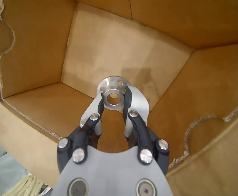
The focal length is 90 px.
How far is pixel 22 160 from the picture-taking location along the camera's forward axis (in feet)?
0.54

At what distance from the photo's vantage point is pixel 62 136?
5.64 inches

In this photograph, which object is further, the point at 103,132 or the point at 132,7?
the point at 103,132

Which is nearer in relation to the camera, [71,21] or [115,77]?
[115,77]

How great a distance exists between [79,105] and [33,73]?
0.12 meters

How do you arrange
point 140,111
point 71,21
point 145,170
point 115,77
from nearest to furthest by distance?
point 145,170, point 140,111, point 115,77, point 71,21

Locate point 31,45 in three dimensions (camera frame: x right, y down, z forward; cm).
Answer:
(-16.0, -9.4, 15.9)

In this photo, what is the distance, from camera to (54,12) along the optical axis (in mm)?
165

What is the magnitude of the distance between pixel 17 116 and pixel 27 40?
13.7 centimetres

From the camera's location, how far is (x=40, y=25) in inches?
6.10

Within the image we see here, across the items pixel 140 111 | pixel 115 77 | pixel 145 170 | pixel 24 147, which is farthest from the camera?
pixel 24 147

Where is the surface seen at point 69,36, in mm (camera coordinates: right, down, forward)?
(-121, -156, 229)

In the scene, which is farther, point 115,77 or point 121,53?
point 121,53

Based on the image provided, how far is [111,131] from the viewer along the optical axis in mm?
193

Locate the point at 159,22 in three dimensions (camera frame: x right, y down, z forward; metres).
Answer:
(0.078, -0.126, 0.144)

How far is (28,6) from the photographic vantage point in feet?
0.40

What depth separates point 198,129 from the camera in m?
0.10

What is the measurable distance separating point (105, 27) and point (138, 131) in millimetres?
233

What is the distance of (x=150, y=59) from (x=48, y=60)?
0.24 m

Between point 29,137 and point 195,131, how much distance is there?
25.1cm

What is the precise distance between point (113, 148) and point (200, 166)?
125mm

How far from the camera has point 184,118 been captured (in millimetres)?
124

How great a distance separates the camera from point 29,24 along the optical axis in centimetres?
13.7
